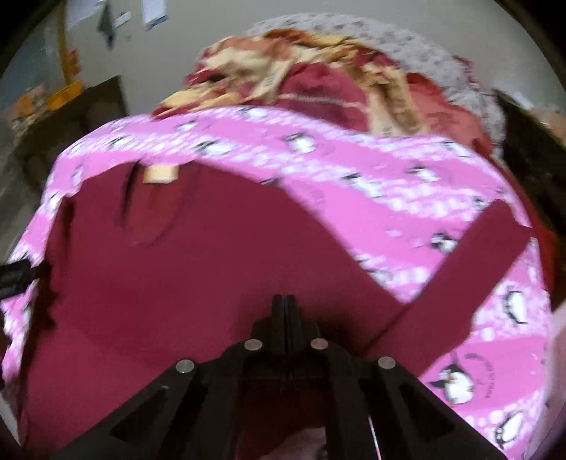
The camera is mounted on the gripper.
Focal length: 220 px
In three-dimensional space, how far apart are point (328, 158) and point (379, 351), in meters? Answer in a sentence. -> As the crow flies, point (328, 158) to point (379, 351) is 0.237 m.
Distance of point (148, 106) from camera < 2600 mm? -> Yep.
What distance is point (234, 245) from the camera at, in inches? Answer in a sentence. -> The range from the camera to point (234, 245) is 6.9 in.
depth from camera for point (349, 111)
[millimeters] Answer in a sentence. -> From the viewpoint of this photo, point (349, 111) is 488 mm away.
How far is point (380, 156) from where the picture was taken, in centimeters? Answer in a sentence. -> Measured from the camera, point (380, 156) is 28.6 cm away.
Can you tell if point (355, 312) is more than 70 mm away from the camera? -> Yep.
